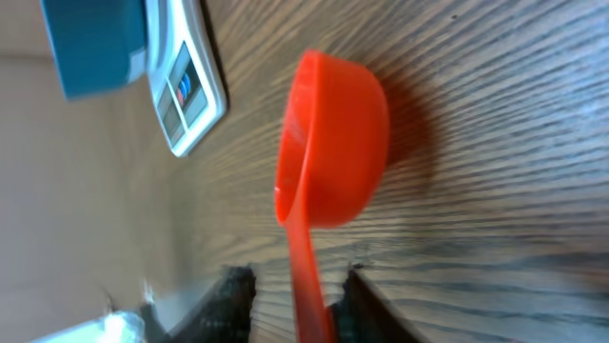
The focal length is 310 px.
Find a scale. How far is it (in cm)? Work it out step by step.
Pixel: (121, 39)
Opposite edges: (60, 78), (220, 78)
Span in pixels = 220 - 60 = 160 px
Physical span ~ 12.2 cm
Depth = focal length * physical span / span in pixels = 310 * 12.2 / 160 = 23.6 cm
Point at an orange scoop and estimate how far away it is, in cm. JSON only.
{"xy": [335, 133], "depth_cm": 9.1}
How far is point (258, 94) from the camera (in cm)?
20.3
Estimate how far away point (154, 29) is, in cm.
25.2
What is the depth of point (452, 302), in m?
0.113
